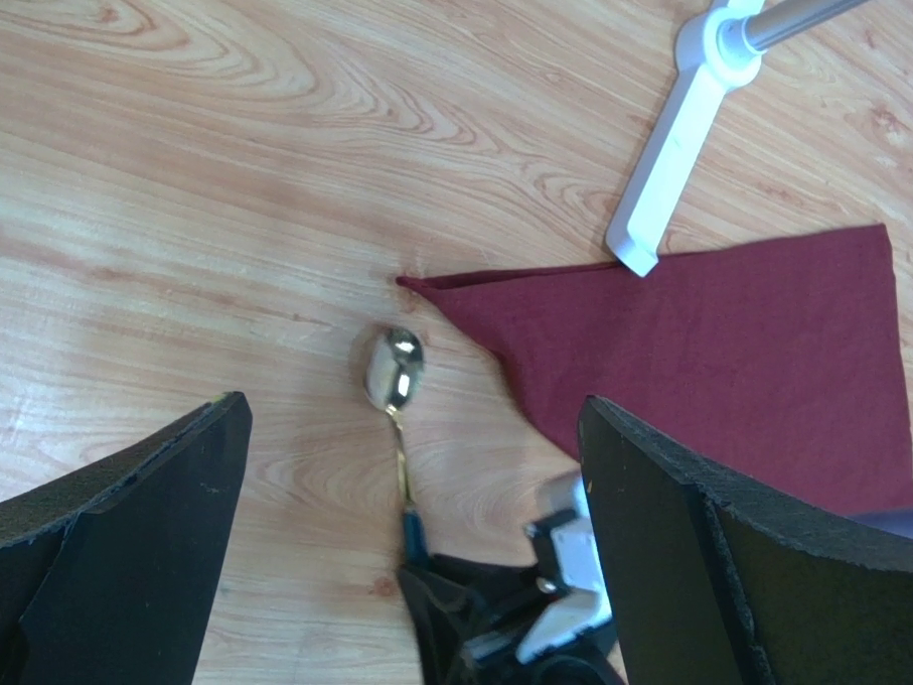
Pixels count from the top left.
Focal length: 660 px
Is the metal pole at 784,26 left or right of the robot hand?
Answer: right
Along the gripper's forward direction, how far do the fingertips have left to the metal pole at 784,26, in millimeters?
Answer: 336 mm
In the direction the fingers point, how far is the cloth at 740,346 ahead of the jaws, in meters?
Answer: 0.224 m
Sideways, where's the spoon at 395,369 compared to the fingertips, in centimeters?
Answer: 1.2 cm to the left
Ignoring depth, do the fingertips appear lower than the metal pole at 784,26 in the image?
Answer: yes
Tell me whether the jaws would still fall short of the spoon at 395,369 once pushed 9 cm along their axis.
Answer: yes
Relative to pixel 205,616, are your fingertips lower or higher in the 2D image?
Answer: higher
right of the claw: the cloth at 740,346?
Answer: yes
